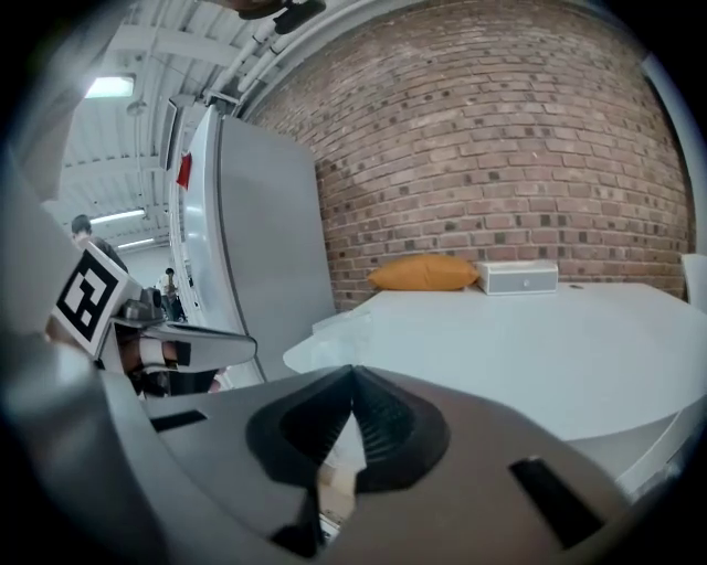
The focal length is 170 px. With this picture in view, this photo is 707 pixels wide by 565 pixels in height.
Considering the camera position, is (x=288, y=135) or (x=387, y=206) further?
(x=288, y=135)

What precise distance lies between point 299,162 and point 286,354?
0.832 m

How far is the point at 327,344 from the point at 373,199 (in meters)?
0.669

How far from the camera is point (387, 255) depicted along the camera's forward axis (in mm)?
763

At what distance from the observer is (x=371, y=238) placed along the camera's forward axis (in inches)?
30.77

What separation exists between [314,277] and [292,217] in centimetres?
29.3

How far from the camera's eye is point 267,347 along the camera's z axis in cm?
55.5

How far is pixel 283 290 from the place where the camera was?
24.81 inches

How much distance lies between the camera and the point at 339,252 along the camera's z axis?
2.936 feet

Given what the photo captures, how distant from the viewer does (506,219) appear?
1.557 ft

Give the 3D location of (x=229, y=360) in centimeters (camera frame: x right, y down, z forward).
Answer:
(-12.2, 7.3, 12.7)

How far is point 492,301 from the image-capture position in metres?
0.392

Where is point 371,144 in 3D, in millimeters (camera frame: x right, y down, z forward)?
(69, -662, 650)

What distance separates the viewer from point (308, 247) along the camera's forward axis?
0.756 m

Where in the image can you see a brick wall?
(497, 145)

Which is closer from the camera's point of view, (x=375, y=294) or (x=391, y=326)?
(x=391, y=326)

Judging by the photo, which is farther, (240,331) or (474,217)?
(474,217)

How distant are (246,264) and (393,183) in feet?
2.200
